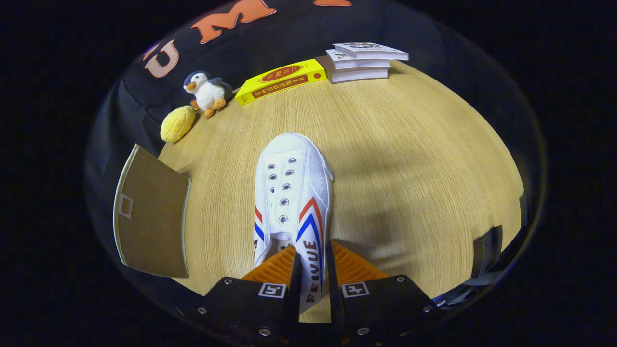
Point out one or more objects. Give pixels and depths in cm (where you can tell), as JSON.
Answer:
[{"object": "counter", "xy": [409, 168], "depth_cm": 17.5}, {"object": "yellow book", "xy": [282, 80], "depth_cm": 32.8}, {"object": "yellow plush", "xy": [177, 124]}, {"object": "penguin toy", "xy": [208, 92], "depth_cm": 35.4}, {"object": "shoe", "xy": [292, 193], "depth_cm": 14.8}]

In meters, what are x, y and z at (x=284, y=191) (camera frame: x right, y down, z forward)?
(-0.029, 0.012, 0.152)

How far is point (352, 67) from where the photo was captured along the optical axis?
27.5cm

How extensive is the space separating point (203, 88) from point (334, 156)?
0.517 m

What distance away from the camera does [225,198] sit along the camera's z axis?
0.226 metres

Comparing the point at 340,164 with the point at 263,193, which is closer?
the point at 263,193

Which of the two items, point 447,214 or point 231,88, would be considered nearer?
point 447,214

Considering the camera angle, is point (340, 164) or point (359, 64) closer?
point (340, 164)

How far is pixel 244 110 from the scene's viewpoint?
36.0cm

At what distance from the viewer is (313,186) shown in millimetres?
150

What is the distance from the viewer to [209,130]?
366 millimetres

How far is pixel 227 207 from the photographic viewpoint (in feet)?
0.715

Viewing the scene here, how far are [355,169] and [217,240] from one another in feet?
0.775

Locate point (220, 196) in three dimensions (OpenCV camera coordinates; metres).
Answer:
(-0.158, 0.032, 0.232)

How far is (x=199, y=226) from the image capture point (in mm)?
214

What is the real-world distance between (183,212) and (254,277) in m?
0.270

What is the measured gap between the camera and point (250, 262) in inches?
6.61

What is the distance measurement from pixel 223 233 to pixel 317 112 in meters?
0.287
